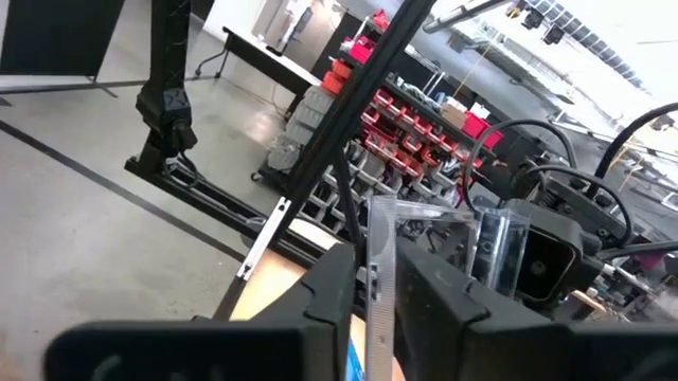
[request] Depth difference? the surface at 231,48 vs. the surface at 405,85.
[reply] 2.2 m
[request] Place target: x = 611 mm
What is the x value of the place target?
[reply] The place target's x value is 611 mm.
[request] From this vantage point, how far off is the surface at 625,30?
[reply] 3.2 m
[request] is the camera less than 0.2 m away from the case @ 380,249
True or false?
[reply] True
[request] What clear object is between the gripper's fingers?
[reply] Case
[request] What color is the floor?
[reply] Gray
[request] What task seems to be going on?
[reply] A gripper seems to be handling a clear plastic case.
